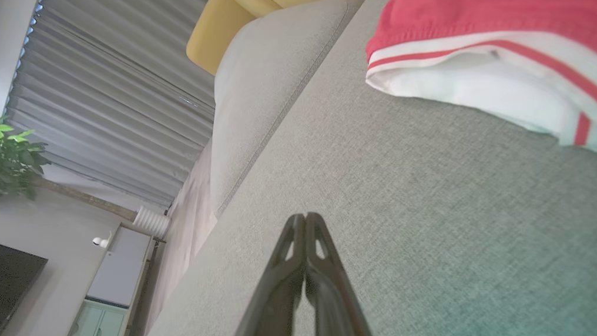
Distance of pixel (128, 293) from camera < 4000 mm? Yes.
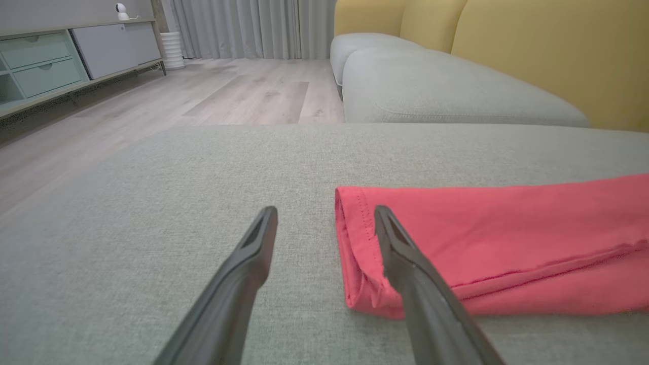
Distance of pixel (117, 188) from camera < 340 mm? Yes.
